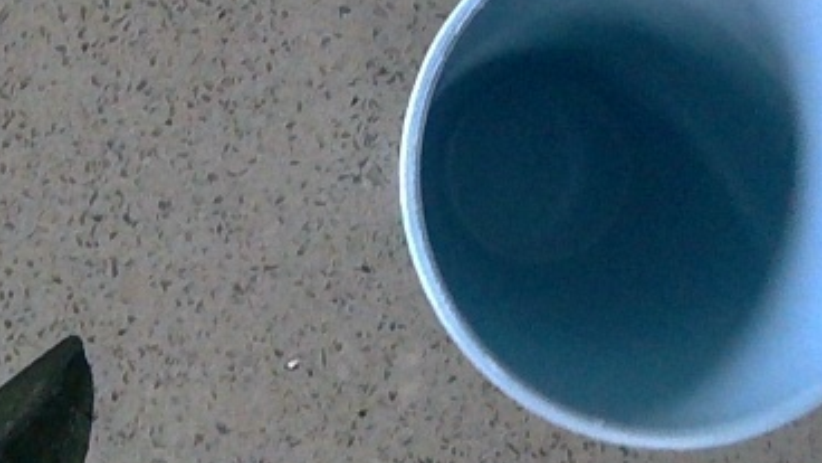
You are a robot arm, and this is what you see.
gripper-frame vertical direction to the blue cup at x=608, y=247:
down
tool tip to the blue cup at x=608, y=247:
13.0 cm
